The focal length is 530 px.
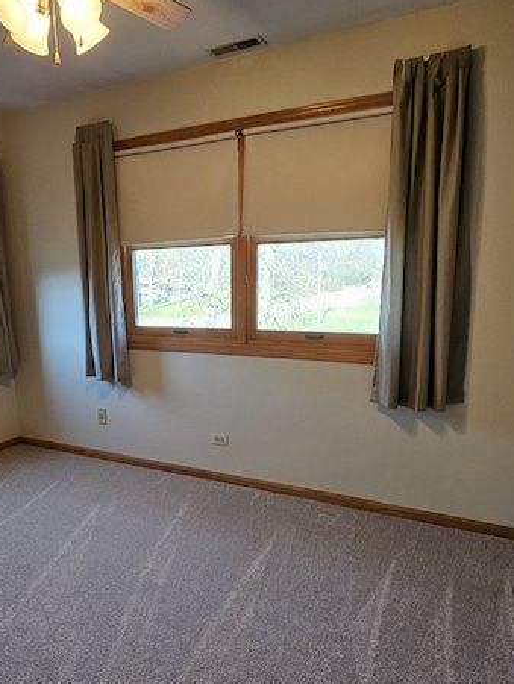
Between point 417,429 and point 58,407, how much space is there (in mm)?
2675

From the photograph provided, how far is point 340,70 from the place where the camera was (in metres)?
3.09

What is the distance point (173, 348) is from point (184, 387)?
0.93 feet

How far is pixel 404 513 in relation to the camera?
3.16 m

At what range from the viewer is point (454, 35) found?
2.89 metres

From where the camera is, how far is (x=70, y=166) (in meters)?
3.77

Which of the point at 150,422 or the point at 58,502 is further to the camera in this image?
the point at 150,422

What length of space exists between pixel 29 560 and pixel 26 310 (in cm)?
222

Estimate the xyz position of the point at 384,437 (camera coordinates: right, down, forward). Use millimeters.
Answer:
(710, 579, 3187)

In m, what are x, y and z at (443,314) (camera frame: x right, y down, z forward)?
(0.90, -0.11, 2.88)

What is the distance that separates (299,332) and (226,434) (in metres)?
0.85

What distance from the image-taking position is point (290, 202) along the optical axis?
3.24 meters

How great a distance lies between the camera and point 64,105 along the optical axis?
3.75 m

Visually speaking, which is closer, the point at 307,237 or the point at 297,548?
the point at 297,548

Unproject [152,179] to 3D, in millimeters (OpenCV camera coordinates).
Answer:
(-718, -1045, 3552)

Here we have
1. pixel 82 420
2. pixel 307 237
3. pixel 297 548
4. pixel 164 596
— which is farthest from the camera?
pixel 82 420

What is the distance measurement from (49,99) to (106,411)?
2257 mm

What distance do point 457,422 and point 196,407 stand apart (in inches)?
62.9

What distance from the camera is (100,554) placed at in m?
2.58

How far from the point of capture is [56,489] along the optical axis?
335 centimetres

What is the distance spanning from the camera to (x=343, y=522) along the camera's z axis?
307cm

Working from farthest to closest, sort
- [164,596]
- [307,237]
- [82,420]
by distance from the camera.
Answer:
[82,420]
[307,237]
[164,596]

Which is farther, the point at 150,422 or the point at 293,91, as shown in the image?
the point at 150,422
